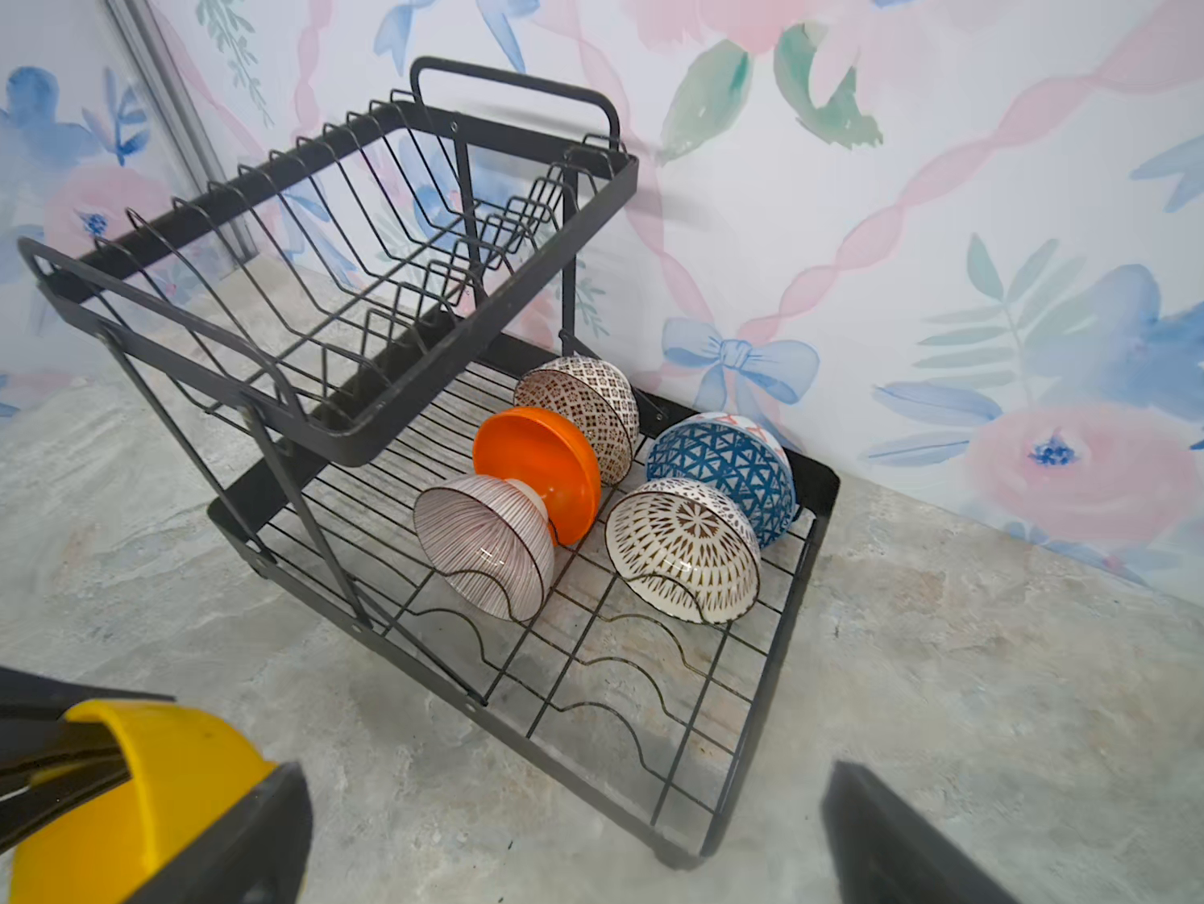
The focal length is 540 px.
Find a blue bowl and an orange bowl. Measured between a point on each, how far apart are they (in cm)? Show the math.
Blue bowl: pixel (716, 448), depth ≈ 38.6 cm
Orange bowl: pixel (527, 445), depth ≈ 43.4 cm
Gap in the image plane ≈ 13.8 cm
Depth gap = 43.4 - 38.6 = 4.8 cm
Distance = sqrt(gap in the image plane^2 + depth gap^2) = sqrt(13.8^2 + 4.8^2) = 14.6 cm
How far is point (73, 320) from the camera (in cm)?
26.1
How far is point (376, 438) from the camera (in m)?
0.216
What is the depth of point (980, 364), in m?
0.403
